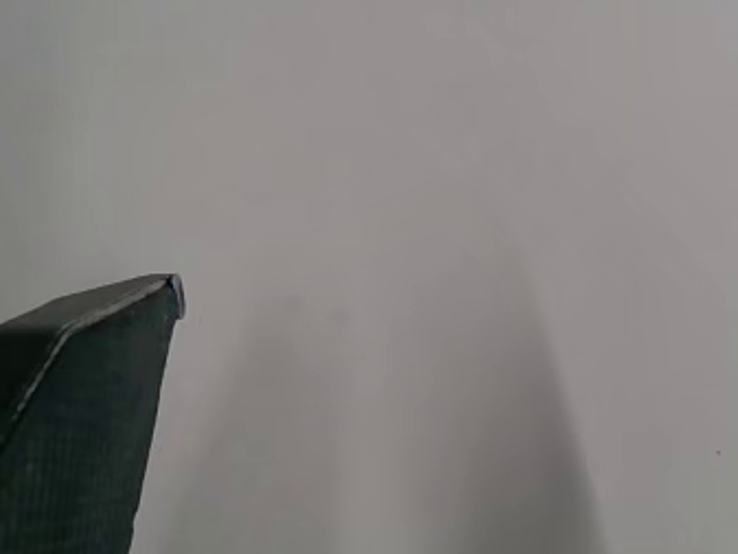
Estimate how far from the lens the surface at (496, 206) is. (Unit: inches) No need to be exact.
Around 6 inches.
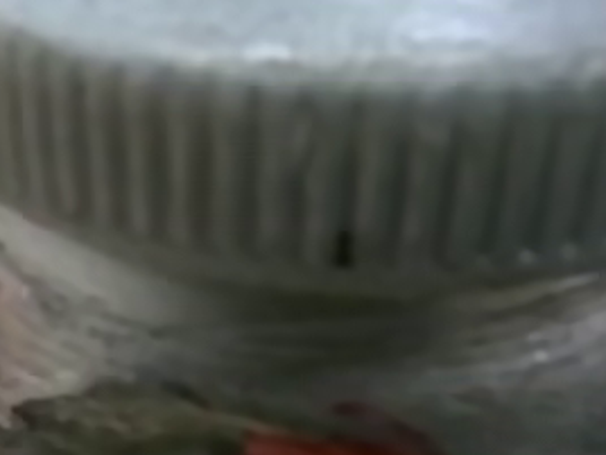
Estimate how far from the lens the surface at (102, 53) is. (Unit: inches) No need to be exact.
Around 2 inches.
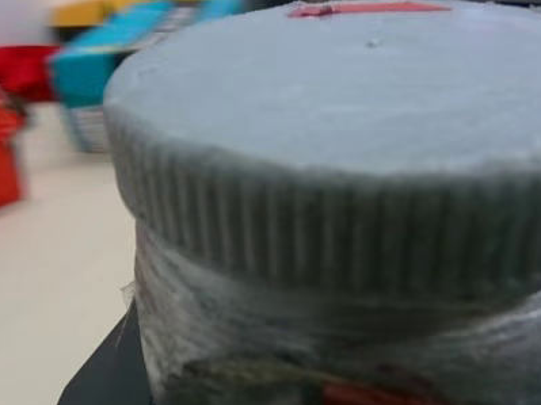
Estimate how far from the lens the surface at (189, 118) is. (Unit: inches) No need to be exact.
Around 2 inches.
